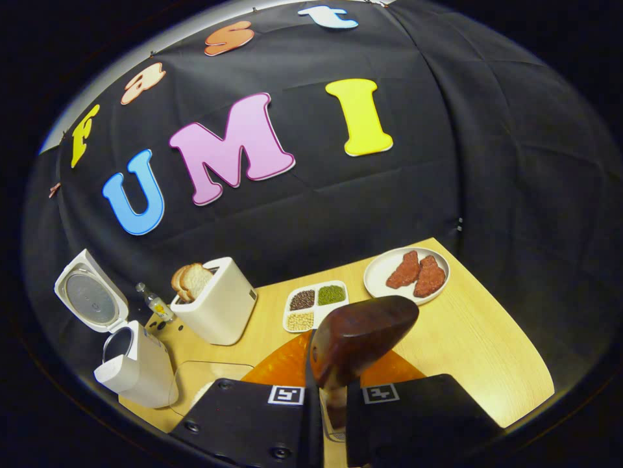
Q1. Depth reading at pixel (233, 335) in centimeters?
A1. 41.8 centimetres

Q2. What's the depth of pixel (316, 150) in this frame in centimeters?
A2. 57.8 centimetres

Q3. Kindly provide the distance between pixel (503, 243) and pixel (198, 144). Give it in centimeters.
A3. 112.8 centimetres

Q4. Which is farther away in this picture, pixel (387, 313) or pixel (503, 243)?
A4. pixel (503, 243)

